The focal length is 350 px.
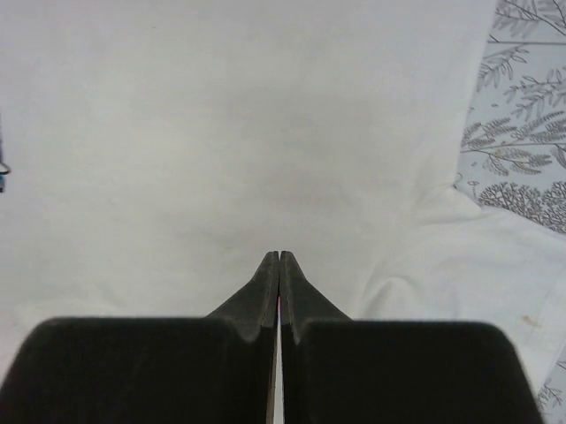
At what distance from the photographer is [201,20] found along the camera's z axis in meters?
0.203

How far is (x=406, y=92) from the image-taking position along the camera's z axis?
0.201m

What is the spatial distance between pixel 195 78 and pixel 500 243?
222 millimetres

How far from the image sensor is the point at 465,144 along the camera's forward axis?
8.19 inches

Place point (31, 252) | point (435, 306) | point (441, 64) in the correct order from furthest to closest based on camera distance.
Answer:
point (31, 252)
point (435, 306)
point (441, 64)

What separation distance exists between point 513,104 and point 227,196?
0.597 ft

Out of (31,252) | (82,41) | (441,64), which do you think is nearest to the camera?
(441,64)

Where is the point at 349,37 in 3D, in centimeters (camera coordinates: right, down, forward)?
(3.8, -10.1, 19.5)

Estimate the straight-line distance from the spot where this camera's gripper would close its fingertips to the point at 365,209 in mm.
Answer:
98

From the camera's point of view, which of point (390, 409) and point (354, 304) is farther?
point (354, 304)

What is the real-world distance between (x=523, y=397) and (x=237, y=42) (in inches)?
8.48

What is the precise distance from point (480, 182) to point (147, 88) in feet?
0.715

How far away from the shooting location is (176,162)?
0.766ft

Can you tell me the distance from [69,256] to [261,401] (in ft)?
0.865

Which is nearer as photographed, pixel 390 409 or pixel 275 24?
pixel 390 409

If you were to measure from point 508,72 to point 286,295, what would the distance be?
0.189 metres

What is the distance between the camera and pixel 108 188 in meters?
0.247

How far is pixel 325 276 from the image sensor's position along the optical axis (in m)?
0.247

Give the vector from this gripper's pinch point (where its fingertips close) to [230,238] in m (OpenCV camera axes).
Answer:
(-0.036, -0.003, 0.097)

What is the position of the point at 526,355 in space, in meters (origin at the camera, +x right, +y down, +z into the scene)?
(0.177, 0.101, 0.249)

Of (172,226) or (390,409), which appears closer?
(390,409)

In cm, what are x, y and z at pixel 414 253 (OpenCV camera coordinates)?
(8.8, 2.5, 23.4)

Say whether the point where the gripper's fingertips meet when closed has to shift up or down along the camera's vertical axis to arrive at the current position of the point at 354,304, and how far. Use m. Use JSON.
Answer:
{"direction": "down", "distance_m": 0.045}

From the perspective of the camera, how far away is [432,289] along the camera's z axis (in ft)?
0.790

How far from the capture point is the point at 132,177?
241mm

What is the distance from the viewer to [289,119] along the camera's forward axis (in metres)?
0.214

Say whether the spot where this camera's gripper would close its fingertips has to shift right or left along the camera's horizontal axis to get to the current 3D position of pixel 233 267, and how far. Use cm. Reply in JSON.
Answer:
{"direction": "left", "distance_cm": 3.5}
